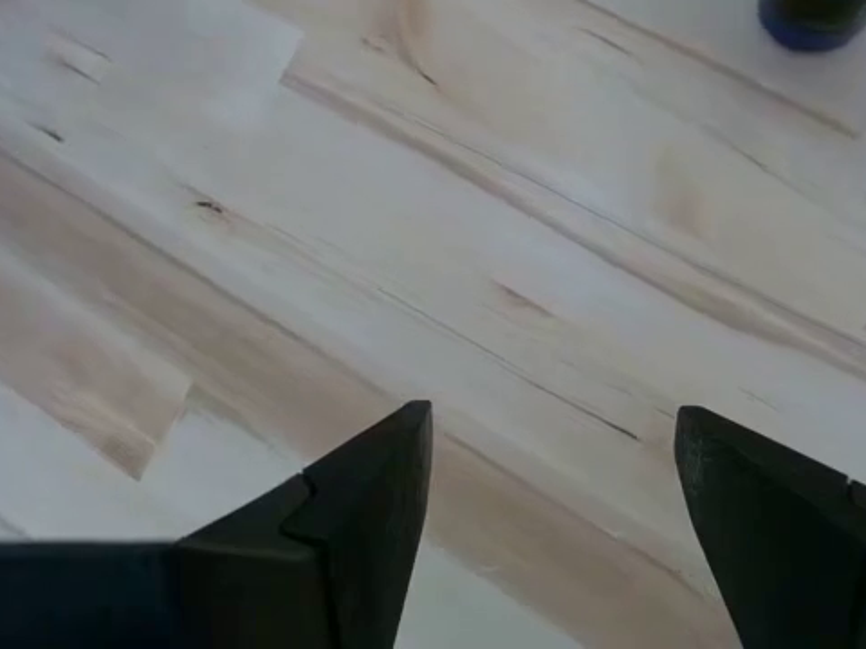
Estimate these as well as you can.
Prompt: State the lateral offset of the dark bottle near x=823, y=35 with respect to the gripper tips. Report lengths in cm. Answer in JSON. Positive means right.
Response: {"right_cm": 8.6}

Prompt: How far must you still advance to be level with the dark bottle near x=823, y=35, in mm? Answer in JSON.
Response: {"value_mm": 99}

